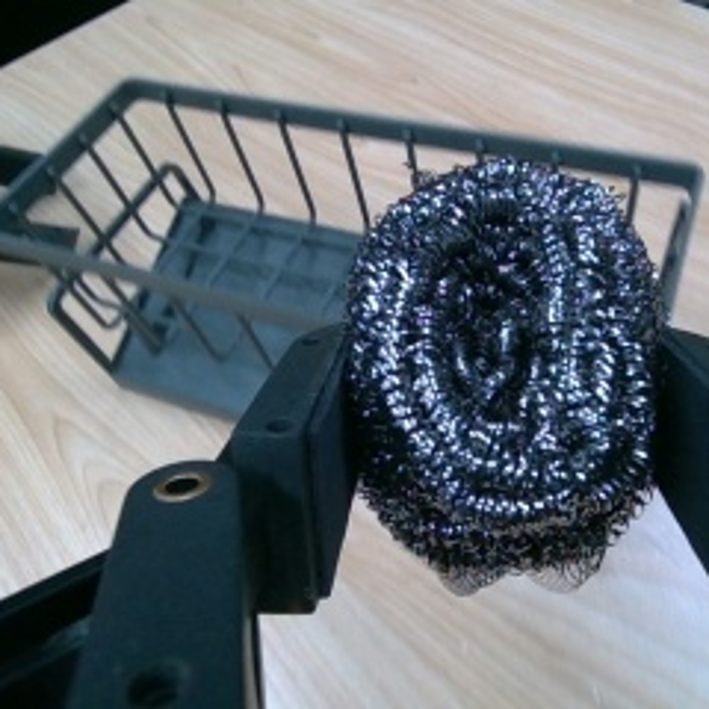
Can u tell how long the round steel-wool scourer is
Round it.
6 centimeters

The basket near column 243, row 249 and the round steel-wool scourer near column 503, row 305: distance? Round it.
23 centimeters

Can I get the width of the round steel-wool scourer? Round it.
4 centimeters

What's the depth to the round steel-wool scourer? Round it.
9 centimeters

